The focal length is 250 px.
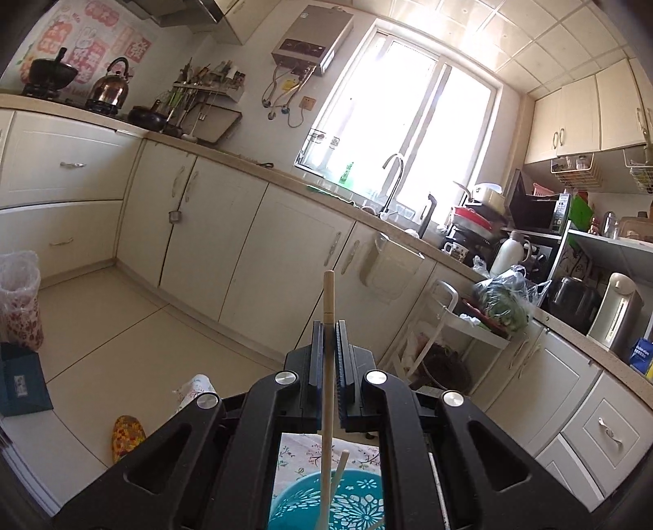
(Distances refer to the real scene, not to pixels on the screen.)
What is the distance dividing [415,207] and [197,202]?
1234mm

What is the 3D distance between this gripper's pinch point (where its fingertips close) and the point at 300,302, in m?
0.90

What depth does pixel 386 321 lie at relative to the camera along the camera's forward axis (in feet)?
3.29

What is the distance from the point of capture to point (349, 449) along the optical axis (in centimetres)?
32.4

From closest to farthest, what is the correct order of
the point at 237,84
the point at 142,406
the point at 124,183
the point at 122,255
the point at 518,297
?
the point at 142,406, the point at 518,297, the point at 124,183, the point at 122,255, the point at 237,84

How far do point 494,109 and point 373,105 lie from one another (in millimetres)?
948

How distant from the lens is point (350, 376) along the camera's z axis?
8.0 centimetres

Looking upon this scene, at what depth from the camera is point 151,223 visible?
979 mm

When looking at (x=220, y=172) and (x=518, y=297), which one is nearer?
(x=518, y=297)

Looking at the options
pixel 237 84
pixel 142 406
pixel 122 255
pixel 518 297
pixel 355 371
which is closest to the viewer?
pixel 355 371

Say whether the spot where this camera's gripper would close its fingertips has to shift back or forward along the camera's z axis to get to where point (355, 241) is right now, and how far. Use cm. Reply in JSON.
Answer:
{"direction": "forward", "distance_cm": 81.9}

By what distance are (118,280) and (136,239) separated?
249 millimetres

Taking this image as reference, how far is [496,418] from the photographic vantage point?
61.9 cm

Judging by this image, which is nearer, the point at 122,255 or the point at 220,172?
the point at 220,172

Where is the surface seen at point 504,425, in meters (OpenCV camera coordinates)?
(0.624, 0.556, 0.563)

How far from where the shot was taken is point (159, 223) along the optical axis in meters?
0.98

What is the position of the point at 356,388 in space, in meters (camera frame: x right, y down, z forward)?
(0.011, 0.041, 0.076)

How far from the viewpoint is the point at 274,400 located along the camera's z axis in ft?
0.22

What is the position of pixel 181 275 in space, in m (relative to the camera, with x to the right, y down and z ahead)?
(-0.662, 0.048, 1.030)

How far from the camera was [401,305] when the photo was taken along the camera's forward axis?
984 millimetres

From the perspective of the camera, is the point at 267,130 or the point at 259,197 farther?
the point at 267,130

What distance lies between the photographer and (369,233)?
36.99 inches

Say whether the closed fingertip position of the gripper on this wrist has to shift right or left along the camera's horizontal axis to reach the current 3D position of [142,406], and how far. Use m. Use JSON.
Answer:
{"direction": "left", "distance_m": 0.575}

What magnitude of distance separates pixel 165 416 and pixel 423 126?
6.480 ft

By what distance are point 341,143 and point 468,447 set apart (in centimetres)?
159.6

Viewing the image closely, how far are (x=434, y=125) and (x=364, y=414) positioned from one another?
178.4 centimetres

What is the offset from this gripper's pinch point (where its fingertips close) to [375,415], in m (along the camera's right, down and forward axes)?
(0.016, 0.012, -0.064)
